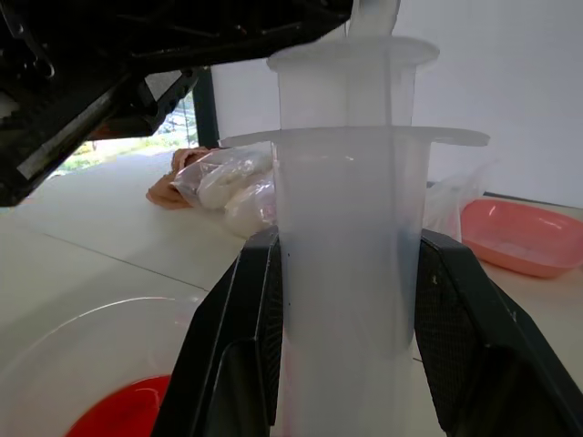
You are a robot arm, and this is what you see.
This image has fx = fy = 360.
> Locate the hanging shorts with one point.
not found
